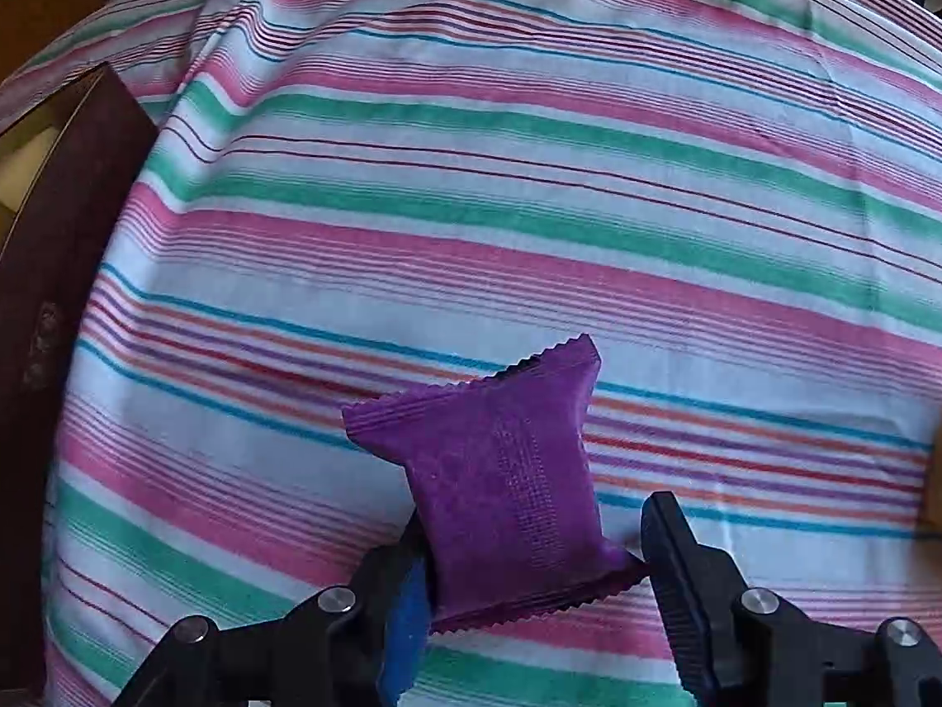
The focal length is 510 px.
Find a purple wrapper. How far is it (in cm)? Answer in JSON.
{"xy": [495, 462], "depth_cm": 9.8}
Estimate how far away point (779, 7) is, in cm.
20.6
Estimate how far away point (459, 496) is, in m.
0.096
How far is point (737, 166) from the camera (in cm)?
17.2
